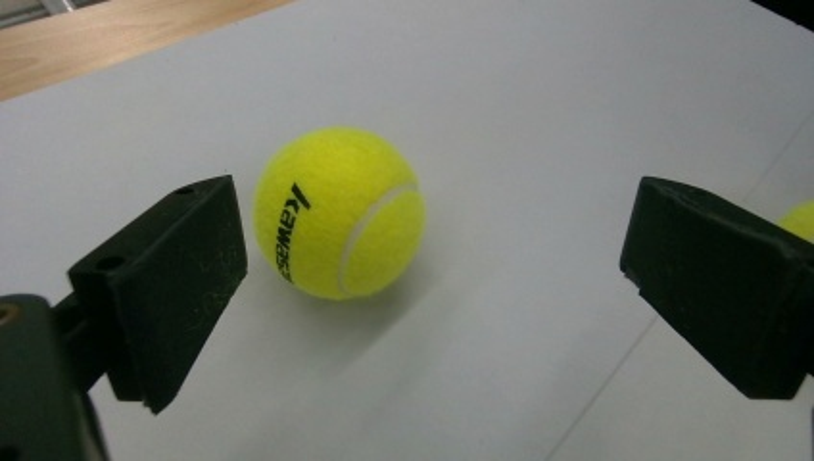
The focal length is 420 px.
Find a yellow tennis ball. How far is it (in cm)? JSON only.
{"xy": [336, 198], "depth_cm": 13.4}
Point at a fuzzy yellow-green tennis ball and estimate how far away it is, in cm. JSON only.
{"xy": [797, 221], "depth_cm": 18.5}
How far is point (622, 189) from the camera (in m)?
0.235
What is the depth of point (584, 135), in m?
0.256
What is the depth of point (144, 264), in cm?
6.3
